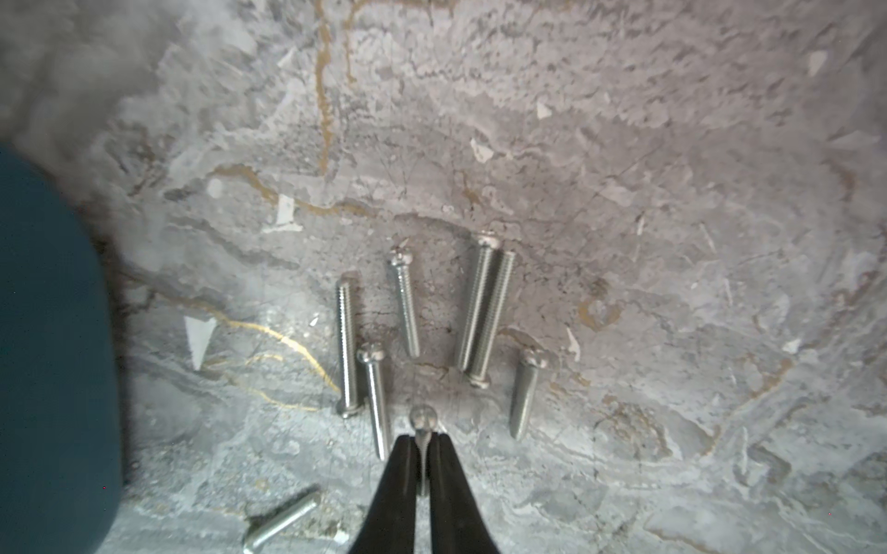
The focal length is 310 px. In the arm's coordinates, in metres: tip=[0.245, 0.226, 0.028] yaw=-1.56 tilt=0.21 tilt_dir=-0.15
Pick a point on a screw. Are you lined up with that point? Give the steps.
Screw: at (422, 417)
Going straight down, the gripper lands at: (429, 411)
Gap right in the picture ≈ -0.002 m
Gap up in the picture ≈ -0.002 m
Picture right, in the arm's axes = (cos(yaw), sin(yaw)) = (cos(-1.56), sin(-1.56)) = (0.011, -1.000)
Picture up, in the arm's axes = (-sin(yaw), cos(yaw)) = (1.000, 0.011)
Move = gap right × picture right + gap up × picture up = -0.002 × (0.011, -1.000) + (-0.002) × (1.000, 0.011) = (-0.002, 0.002) m
New position = tip + move = (0.245, 0.226) + (-0.002, 0.002) = (0.243, 0.228) m
Distance to move = √((-0.002)² + 0.002²) = 0.003 m
Lined up (within 0.02 m)? 0.003 < 0.02, so yes
